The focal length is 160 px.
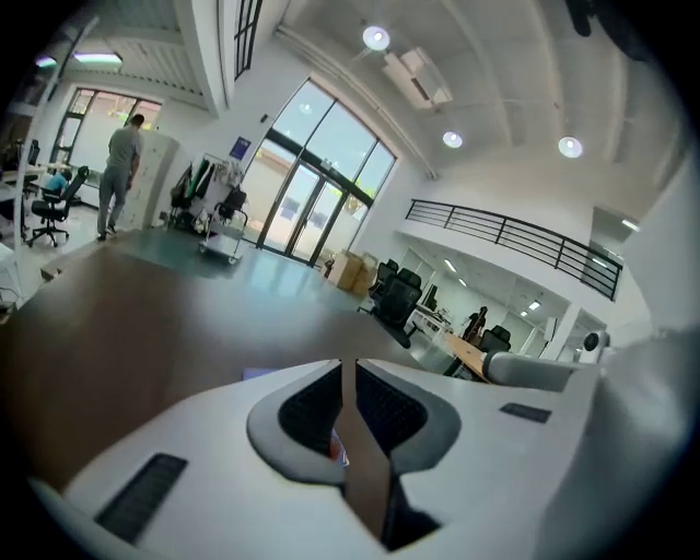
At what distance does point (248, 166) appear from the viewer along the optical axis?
2.877 meters

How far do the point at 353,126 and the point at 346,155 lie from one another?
0.941 metres

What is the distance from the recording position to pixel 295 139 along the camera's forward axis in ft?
10.344

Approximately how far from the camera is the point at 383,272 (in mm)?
3056

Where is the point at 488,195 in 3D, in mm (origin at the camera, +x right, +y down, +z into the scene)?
(3891, -2362, 3492)

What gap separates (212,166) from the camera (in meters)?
2.186

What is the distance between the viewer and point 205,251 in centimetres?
221.1

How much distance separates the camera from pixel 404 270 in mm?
2139

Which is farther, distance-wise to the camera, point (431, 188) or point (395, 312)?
point (431, 188)

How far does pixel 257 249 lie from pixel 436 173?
629.5 cm

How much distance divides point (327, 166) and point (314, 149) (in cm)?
56.5

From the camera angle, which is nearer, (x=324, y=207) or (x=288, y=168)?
(x=288, y=168)

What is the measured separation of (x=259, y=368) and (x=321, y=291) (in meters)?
3.148

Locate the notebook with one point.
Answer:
(258, 373)

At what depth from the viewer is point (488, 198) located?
348.9 cm

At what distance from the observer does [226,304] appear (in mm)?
428

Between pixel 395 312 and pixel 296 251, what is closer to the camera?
pixel 395 312

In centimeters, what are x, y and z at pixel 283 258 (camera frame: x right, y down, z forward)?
(-172.1, -56.9, 423.4)
